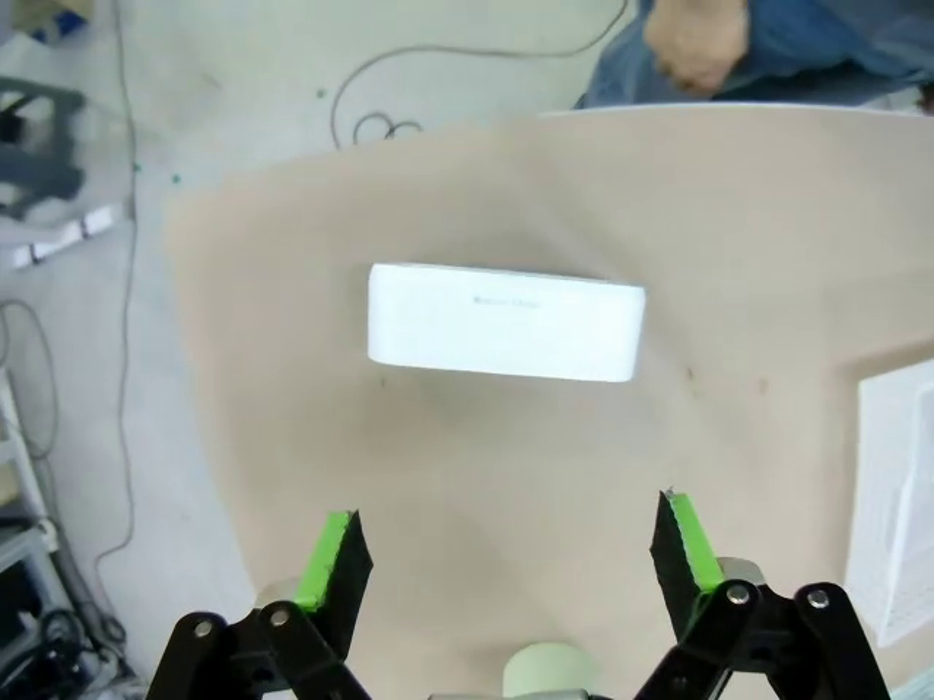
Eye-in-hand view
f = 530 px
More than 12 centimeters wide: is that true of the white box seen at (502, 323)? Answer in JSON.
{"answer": false}

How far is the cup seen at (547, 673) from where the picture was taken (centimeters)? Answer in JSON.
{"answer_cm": 32.0}

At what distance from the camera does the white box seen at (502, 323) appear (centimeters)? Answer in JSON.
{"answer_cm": 24.5}

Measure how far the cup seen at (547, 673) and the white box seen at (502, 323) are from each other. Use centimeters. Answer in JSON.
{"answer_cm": 25.0}

